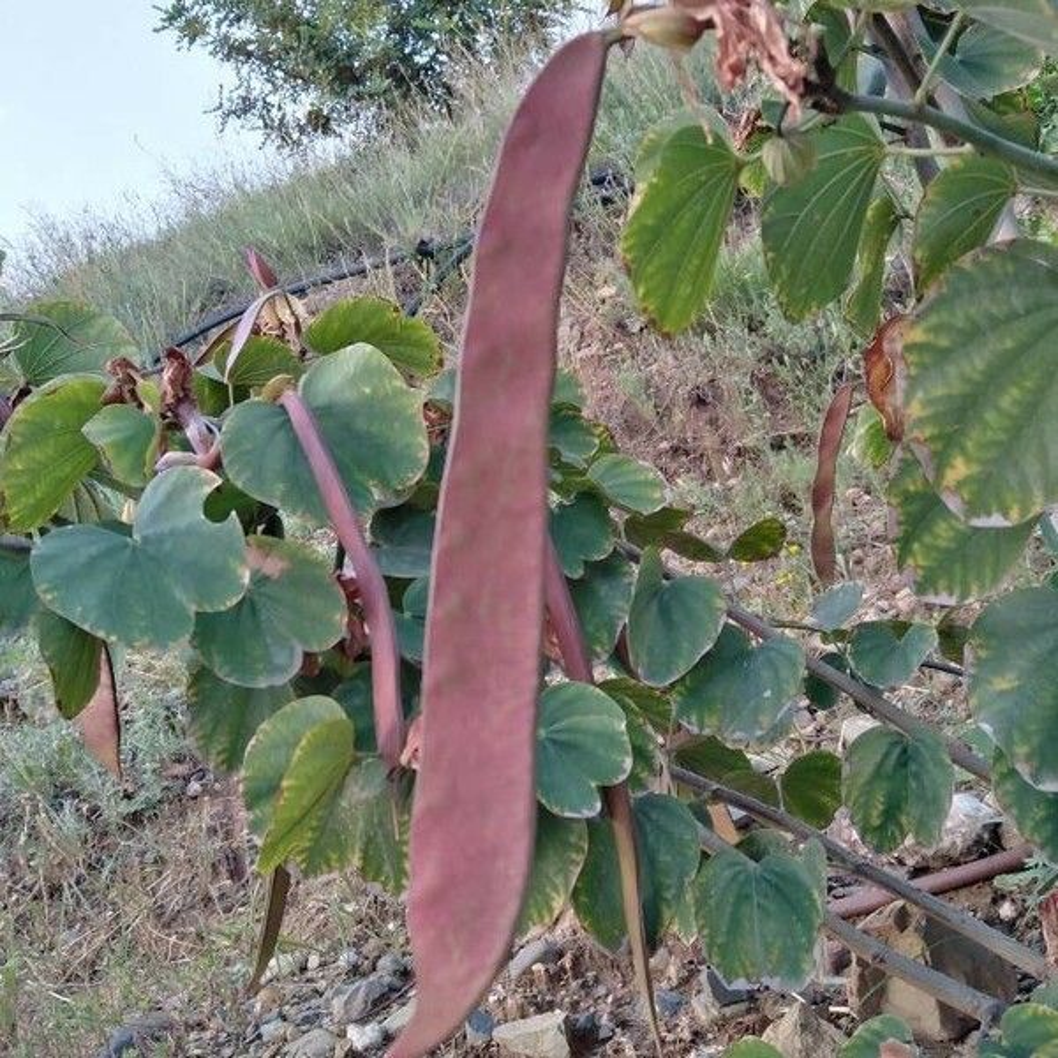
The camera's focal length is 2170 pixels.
Input: Say which is more distant from the camera: the twig at (875, 875) or the rock at (935, 956).
(A) the rock
(B) the twig
Output: A
Input: In the real world, how wide is the rock at (935, 956)?
(A) 126 mm
(B) 65 mm
(C) 246 mm
(D) 481 mm
Output: B
Input: Width across the green leaf at (145, 566), please.
(A) 68 mm
(B) 40 mm
Output: A
Input: What depth would a depth sensor at the camera report for the green leaf at (145, 566)?
(A) 2442 mm
(B) 717 mm
(C) 1323 mm
(D) 4505 mm
Output: B
Input: Compute the norm of the vector from the twig at (875, 875) to the long seed pod at (612, 794).
(A) 24 mm
(B) 117 mm
(C) 53 mm
(D) 257 mm
Output: D
Input: How far is the rock at (935, 956) to the green leaf at (145, 566)?
(A) 638 mm
(B) 1284 mm
(C) 2585 mm
Output: A
Input: What's the overall length of the long seed pod at (612, 794)?
(A) 301 mm
(B) 159 mm
Output: B
